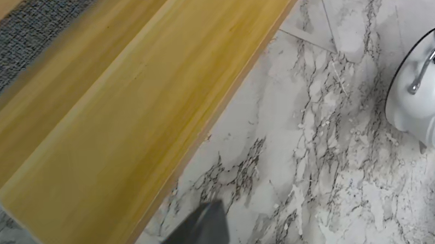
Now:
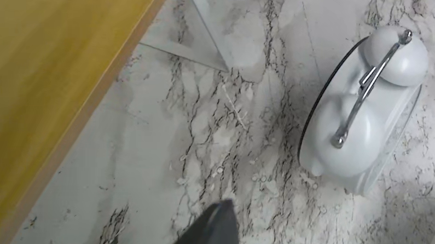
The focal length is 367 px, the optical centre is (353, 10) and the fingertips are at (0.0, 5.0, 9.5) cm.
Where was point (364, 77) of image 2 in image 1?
out of view
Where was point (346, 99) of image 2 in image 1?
[420, 62]
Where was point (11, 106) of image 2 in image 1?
[218, 47]
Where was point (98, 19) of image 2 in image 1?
out of view
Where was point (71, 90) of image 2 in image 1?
[249, 40]
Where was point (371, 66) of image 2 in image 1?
out of view
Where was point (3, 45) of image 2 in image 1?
[217, 9]
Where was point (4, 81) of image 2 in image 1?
[218, 29]
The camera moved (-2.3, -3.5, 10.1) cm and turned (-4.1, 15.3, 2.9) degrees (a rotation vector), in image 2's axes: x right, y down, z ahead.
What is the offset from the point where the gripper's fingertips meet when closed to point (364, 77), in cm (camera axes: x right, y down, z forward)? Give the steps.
Match in image 1: out of view, so can't triangulate
Depth ≈ 24.3 cm
Right of the camera ≈ 0.8 cm
Down from the camera ≈ 4.2 cm
From the fingertips = (right, down, depth) - fingertips = (0.8, 4.2, 24.3) - (0.0, 5.0, 9.5) = (0.8, -0.8, 14.8) cm
If I closed now, would that point be between the fingertips? no
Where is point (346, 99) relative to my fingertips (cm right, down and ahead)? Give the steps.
Match in image 1: (420, 62)
Lens distortion: small
With the camera's turn undone = (420, 62) rotated by (4.1, -15.3, -2.9) degrees = (323, 34)
Shift in y = 34 - 99 = -65 px
Pixels from centre = 34 - 10 = 24 px
Depth = (focal length · move down - pixels from centre · move ahead) / shift = (367 · (-3.5) - 24 · 10.1) / (-65) = (-1284.5 - 242.4) / (-65) = -1526.9 / (-65) = 23.5 cm
Right of the camera ≈ -0.5 cm
Down from the camera ≈ 5.3 cm
From the fingertips = (right, down, depth) - fingertips = (-0.5, 5.3, 23.5) - (0.0, 5.0, 9.5) = (-0.5, 0.3, 14.0) cm
If I closed now, would that point be between the fingertips? no
